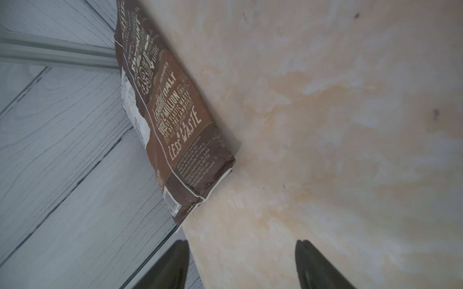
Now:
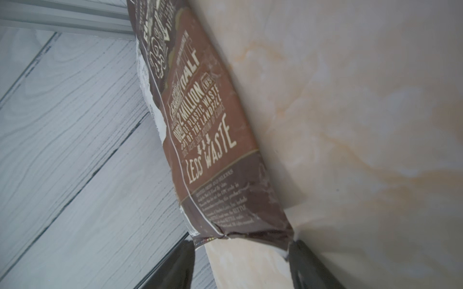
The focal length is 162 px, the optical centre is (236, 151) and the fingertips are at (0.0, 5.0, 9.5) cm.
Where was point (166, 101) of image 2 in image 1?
[151, 109]
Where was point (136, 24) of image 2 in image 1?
[123, 60]
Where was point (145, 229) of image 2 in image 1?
[127, 232]
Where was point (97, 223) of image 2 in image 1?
[81, 228]
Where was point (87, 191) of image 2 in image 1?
[72, 198]
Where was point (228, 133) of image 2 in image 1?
[196, 116]
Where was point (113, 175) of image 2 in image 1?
[97, 183]
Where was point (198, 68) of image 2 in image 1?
[175, 82]
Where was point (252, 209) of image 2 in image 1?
[213, 154]
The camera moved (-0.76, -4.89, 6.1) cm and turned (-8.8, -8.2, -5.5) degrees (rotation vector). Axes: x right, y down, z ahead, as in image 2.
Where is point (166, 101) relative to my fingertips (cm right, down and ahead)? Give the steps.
Match in image 1: (151, 109)
Lens distortion: small
Corrected for the turn = (151, 109) rotated by (8.8, 8.2, 5.5) degrees = (180, 78)
Shift in y = 78 − 101 = -23 px
Pixels from centre = 78 − 151 = -73 px
Depth = (focal length × move down − pixels from centre × move ahead) / shift = (162 × (-4.89) − (-73) × 6.1) / (-23) = (-792.18 − (-445.3)) / (-23) = -346.88 / (-23) = 15.1 cm
Right of the camera ≈ -6.6 cm
Down from the camera ≈ -4.4 cm
From the fingertips = (right, down, depth) − fingertips = (-6.6, -4.4, 15.1) − (0.0, 5.0, 9.5) = (-6.6, -9.4, 5.6) cm
Between the fingers? no
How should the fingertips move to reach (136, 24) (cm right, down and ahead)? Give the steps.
Match in image 1: (123, 60)
Lens distortion: small
Corrected for the turn = (123, 60) rotated by (8.8, 8.2, 5.5) degrees = (155, 24)
Shift in x = 155 − 136 = 19 px
Pixels from centre = 155 − 236 = -81 px
Depth = (focal length × move right − pixels from centre × move ahead) / shift = (162 × (-0.76) − (-81) × 6.1) / 19 = (-123.12 − (-494.1)) / 19 = 370.98 / 19 = 19.5 cm
Right of the camera ≈ -12.1 cm
Down from the camera ≈ -14.4 cm
From the fingertips = (right, down, depth) − fingertips = (-12.1, -14.4, 19.5) − (0.0, 5.0, 9.5) = (-12.1, -19.4, 10.0) cm
Between the fingers? no
